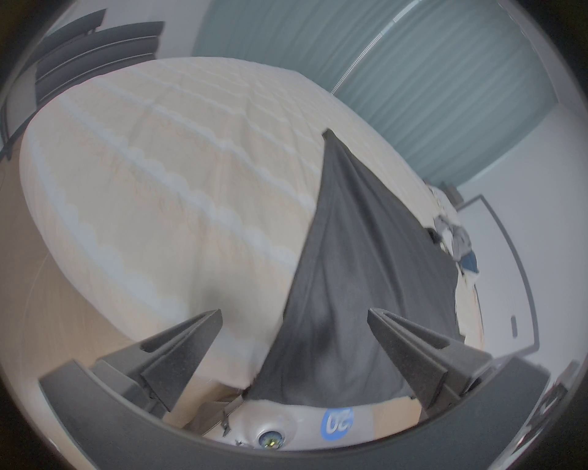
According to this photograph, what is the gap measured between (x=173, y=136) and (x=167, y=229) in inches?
4.24

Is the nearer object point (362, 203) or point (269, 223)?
point (269, 223)

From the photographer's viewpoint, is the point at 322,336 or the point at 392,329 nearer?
the point at 392,329

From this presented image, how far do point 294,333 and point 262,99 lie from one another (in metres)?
0.383

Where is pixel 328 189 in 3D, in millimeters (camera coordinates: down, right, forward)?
(-59, 46, 202)

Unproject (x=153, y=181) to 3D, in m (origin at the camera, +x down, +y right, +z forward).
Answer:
(-0.042, -0.111, 0.098)

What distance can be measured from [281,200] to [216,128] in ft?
0.407

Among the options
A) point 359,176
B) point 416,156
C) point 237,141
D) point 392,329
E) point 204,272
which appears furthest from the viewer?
point 416,156

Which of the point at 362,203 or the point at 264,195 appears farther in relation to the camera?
the point at 362,203

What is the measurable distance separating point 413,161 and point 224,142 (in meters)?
1.876

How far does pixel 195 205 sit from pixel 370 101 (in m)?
1.668

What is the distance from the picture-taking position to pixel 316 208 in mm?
176

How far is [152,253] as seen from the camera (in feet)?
0.267

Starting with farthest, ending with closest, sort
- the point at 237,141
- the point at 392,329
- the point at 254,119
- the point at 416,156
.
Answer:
the point at 416,156 > the point at 254,119 > the point at 237,141 > the point at 392,329

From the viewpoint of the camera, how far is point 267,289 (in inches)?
4.39

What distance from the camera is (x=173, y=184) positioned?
0.107 meters

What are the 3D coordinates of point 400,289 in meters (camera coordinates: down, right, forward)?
(0.074, 0.143, 0.182)

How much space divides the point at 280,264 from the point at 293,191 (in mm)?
87

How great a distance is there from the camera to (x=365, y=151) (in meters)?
0.415

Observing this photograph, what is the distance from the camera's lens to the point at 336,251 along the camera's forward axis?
0.512 ft

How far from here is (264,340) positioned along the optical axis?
0.095 m

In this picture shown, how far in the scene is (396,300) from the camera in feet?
0.558

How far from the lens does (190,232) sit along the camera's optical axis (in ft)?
0.330
